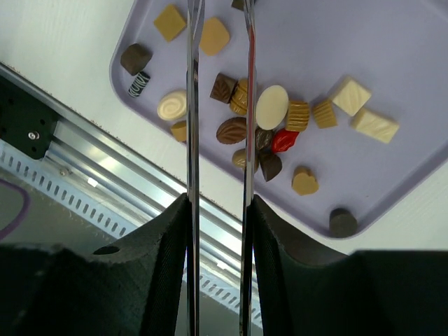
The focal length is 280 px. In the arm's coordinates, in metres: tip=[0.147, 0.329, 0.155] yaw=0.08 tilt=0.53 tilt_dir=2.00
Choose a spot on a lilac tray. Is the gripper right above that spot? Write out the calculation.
Lilac tray: at (388, 43)
Spot straight below the gripper: (247, 138)
Offset right in the picture ≈ 0.111 m
Offset up in the picture ≈ 0.085 m
Picture right, in the arm's axes = (cos(yaw), sin(yaw)) = (cos(0.08), sin(0.08)) = (0.997, 0.080)
Picture up, in the arm's axes = (-sin(yaw), cos(yaw)) = (-0.080, 0.997)
Move = offset right × picture right + offset up × picture up = 0.111 × (0.997, 0.080) + 0.085 × (-0.080, 0.997) = (0.104, 0.094) m
Goal = tip + move = (0.147, 0.329) + (0.104, 0.094) = (0.251, 0.423) m
Distance to move = √(0.104² + 0.094²) = 0.140 m
Lined up (within 0.02 m)? 0.140 ≥ 0.02, so no
